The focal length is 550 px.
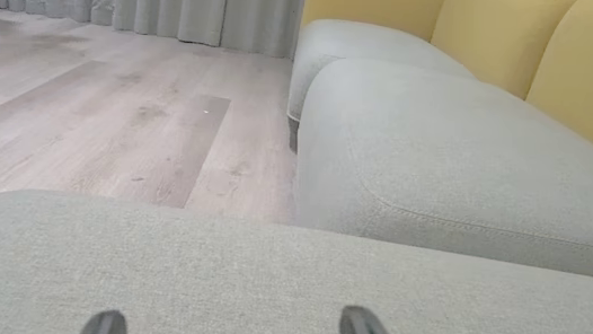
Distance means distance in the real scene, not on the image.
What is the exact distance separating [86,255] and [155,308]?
0.271 ft

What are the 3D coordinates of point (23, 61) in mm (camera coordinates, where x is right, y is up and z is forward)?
(-1231, 481, 2473)

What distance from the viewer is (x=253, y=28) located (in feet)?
12.80

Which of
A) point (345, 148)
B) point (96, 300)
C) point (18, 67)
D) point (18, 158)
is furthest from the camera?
point (18, 67)

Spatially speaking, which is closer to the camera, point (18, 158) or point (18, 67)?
point (18, 158)

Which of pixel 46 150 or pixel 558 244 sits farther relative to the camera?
pixel 46 150

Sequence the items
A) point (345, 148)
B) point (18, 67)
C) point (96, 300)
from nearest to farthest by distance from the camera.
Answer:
point (96, 300) → point (345, 148) → point (18, 67)

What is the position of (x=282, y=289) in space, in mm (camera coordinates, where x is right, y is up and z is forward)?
(-9, -81, 362)

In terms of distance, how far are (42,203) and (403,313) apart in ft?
1.01

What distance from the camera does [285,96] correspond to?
2.80 metres

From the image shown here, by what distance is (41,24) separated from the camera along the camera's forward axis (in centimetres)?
353.2

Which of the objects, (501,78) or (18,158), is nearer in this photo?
(18,158)

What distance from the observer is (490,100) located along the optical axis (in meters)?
1.34

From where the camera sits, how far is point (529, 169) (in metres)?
0.83

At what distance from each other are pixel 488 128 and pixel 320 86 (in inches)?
22.36

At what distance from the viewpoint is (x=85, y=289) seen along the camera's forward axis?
322 mm

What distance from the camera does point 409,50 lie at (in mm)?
2171

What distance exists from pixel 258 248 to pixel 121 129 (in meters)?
1.54

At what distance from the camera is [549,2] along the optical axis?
1.76 meters

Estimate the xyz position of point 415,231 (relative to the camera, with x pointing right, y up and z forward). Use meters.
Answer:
(0.143, -0.080, 0.686)

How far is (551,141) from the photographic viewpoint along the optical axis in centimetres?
104.5

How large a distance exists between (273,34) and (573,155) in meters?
3.12

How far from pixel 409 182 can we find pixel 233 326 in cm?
47.7
